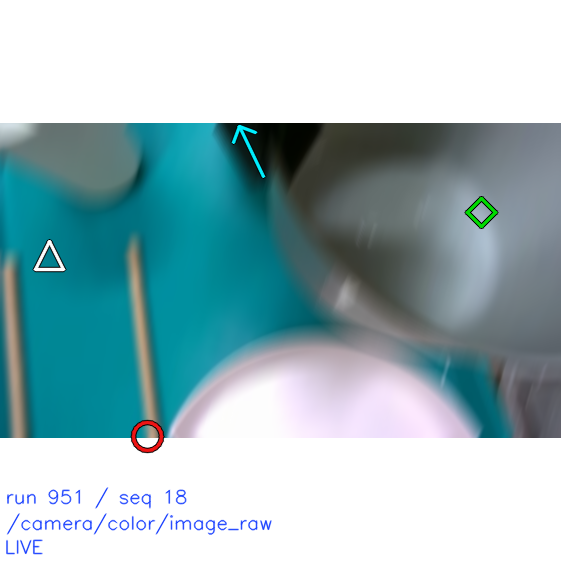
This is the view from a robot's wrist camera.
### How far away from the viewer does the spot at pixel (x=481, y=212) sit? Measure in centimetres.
Seen from the camera, the spot at pixel (x=481, y=212) lies at a depth of 14.2 cm.

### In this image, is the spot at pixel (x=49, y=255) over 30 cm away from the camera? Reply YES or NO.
NO

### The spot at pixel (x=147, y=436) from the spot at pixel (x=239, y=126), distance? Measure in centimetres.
The segment joining the spot at pixel (x=147, y=436) and the spot at pixel (x=239, y=126) has a length of 19.8 cm.

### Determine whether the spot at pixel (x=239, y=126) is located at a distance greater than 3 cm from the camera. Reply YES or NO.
YES

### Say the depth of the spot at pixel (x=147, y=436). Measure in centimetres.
From the viewpoint of this photo, the spot at pixel (x=147, y=436) is 19.2 cm away.

